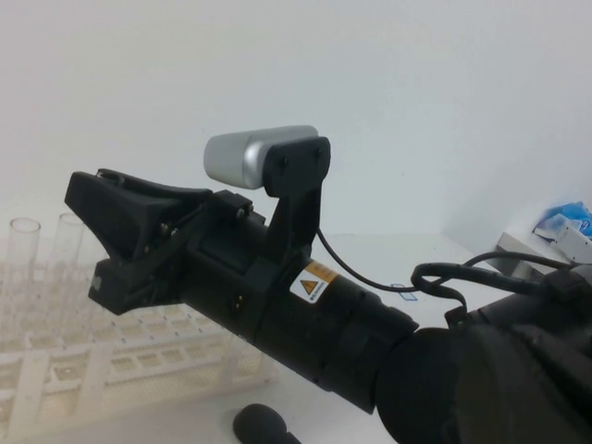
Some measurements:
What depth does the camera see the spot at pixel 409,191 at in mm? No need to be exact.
704 mm
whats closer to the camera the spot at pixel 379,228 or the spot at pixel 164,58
the spot at pixel 164,58
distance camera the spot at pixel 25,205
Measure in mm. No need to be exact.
486 mm
